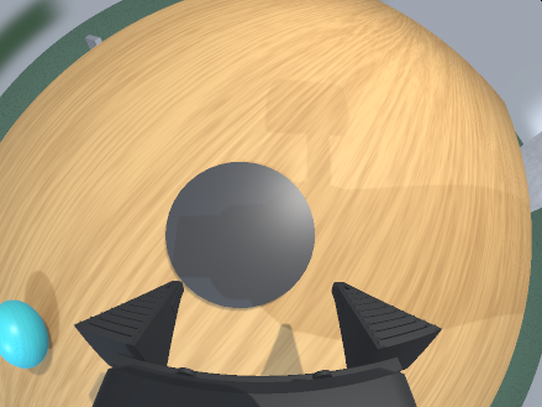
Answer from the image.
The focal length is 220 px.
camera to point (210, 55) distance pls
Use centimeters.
Roughly 20.6 cm
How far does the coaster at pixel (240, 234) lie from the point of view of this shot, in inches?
Roughly 5.4 in
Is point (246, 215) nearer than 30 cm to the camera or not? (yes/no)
Yes
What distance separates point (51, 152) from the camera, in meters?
Roughly 0.143 m
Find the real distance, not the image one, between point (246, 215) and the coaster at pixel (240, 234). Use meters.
Roughly 0.013 m
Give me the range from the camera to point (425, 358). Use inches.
Roughly 4.7 in
